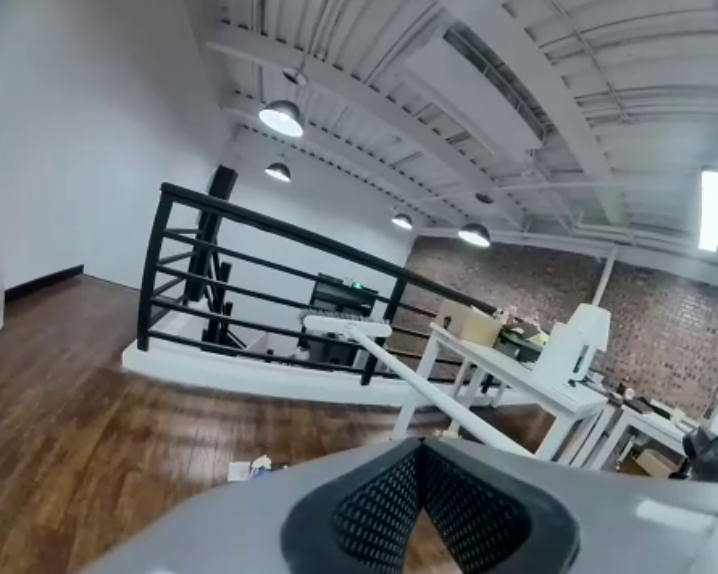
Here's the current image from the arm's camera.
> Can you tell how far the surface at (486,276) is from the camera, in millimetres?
4602 mm
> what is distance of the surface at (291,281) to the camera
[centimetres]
612.0 cm
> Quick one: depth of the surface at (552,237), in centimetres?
329.5 cm
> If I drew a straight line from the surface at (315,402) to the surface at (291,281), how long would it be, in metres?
4.907 m
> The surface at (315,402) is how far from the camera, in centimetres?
148.9 cm
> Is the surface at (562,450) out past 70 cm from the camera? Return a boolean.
true
